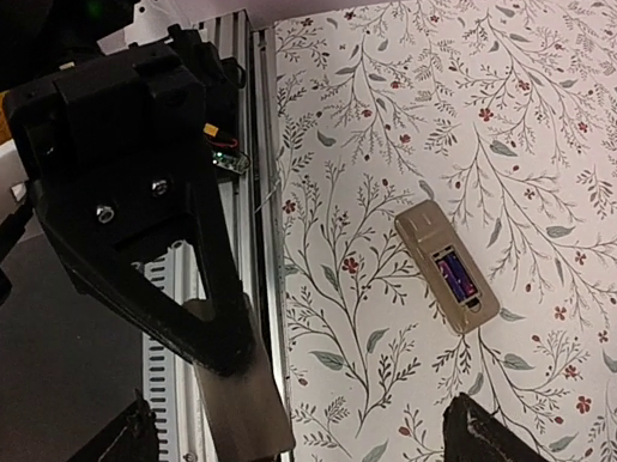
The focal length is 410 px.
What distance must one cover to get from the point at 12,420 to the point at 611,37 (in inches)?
38.92

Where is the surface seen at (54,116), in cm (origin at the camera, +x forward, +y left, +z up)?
(11.0, 8.1, 3.6)

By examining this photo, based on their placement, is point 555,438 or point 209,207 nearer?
point 209,207

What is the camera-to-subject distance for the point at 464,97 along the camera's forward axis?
0.447m

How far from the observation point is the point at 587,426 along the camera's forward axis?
0.292m

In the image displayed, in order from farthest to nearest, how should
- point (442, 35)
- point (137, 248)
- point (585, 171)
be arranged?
point (442, 35)
point (585, 171)
point (137, 248)

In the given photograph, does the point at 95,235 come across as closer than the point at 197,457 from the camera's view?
Yes

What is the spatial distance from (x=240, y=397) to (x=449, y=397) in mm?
284

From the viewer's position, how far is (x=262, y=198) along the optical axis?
446mm

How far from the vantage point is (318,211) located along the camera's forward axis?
1.402 ft

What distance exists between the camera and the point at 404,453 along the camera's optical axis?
32.2 cm

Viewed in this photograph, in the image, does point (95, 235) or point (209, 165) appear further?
point (209, 165)

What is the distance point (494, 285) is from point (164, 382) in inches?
13.41

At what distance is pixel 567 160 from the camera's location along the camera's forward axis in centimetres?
39.3

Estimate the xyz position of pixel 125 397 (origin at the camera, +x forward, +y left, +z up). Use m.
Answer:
(0.384, 0.194, -0.182)

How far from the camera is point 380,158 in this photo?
43.7 cm

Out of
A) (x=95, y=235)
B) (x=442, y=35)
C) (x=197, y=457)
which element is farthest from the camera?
(x=442, y=35)

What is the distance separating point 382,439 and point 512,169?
304mm

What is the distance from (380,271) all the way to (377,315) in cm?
4.3

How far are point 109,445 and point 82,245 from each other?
6.6 cm

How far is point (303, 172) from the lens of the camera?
448 mm

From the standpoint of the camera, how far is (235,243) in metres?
0.431

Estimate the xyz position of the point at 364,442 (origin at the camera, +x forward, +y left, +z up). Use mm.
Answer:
(333, -52, -190)
